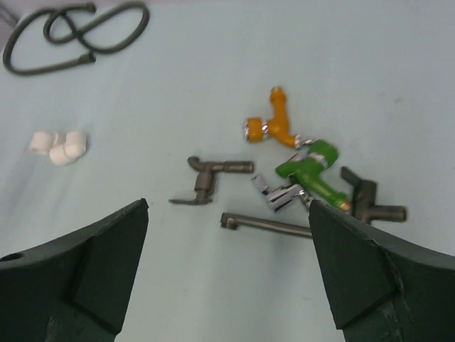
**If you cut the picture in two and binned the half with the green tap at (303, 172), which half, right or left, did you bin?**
right

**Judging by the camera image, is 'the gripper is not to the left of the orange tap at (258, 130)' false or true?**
false

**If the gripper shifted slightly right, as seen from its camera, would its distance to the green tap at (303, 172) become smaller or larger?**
smaller

